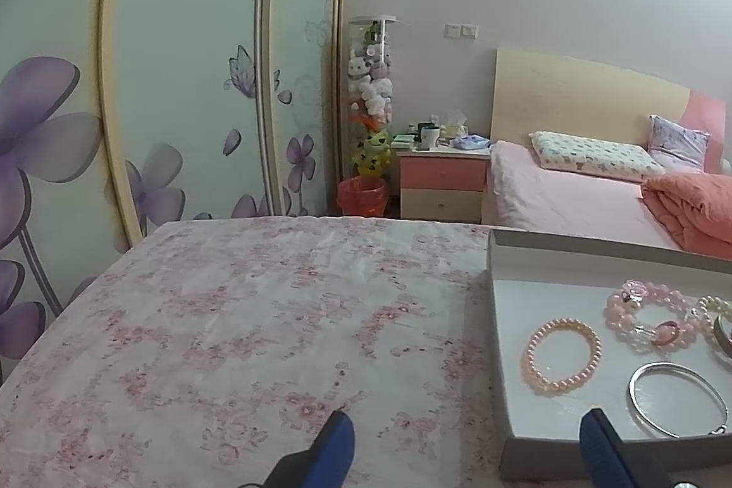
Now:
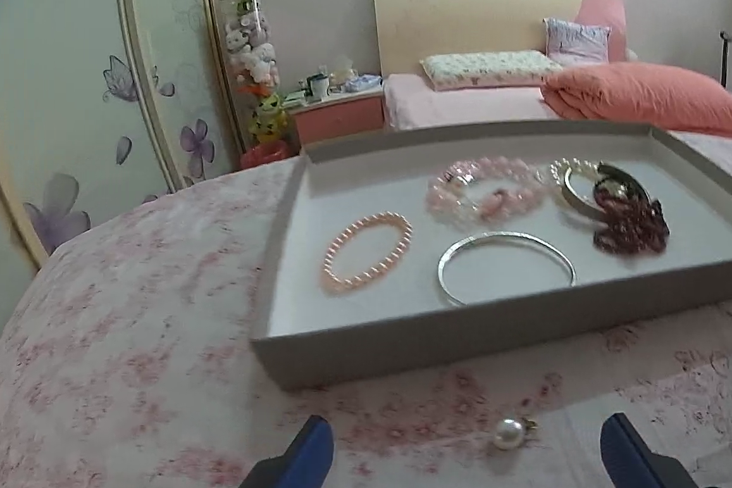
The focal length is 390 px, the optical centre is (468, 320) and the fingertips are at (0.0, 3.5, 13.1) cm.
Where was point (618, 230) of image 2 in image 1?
out of view
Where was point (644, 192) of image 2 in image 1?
out of view
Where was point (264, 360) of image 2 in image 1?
[505, 453]
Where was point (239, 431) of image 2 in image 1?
out of view
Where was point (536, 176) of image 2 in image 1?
[693, 312]
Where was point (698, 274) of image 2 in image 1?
out of view
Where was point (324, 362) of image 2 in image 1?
[557, 464]
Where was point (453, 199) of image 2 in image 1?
[632, 320]
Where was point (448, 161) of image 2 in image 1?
[618, 277]
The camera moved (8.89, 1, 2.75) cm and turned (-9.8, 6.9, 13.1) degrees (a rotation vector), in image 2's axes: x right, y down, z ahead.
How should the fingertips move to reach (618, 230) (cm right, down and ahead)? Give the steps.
Match in image 1: out of view, so can't triangulate
Depth ≈ 22.1 cm
Right of the camera ≈ 9.2 cm
Down from the camera ≈ -5.4 cm
From the fingertips = (right, down, depth) - fingertips = (9.2, -5.4, 22.1) - (0.0, 3.5, 13.1) = (9.2, -8.9, 9.0) cm
Between the fingers? no
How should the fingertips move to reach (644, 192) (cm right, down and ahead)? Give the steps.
Match in image 1: out of view, so can't triangulate
Depth ≈ 24.9 cm
Right of the camera ≈ 12.7 cm
Down from the camera ≈ -9.1 cm
From the fingertips = (right, down, depth) - fingertips = (12.7, -9.1, 24.9) - (0.0, 3.5, 13.1) = (12.7, -12.6, 11.8) cm
Between the fingers? no
